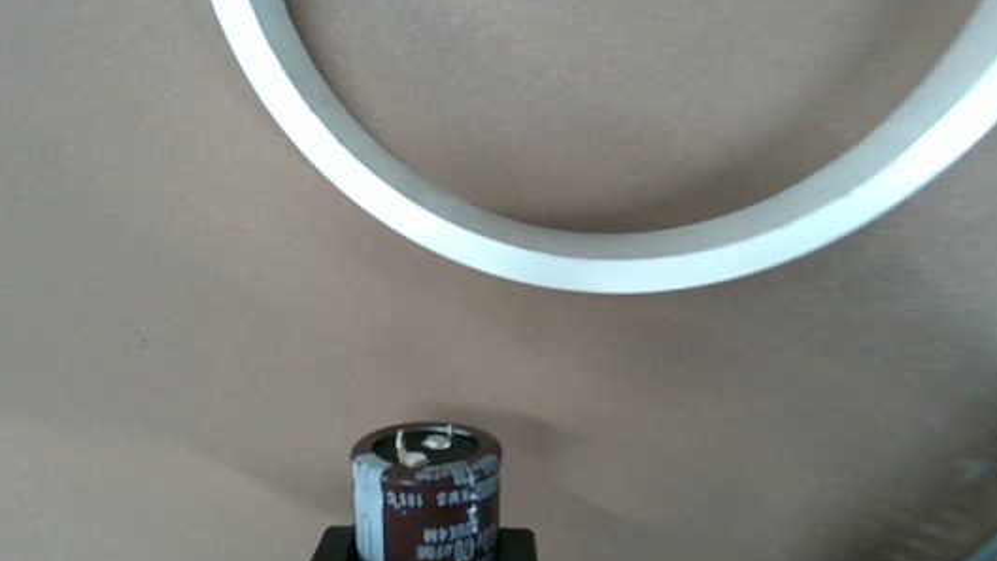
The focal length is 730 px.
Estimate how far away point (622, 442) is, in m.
0.178
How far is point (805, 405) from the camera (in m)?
0.170
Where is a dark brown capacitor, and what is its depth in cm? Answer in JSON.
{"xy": [425, 548], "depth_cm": 14.0}
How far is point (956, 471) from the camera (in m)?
0.170
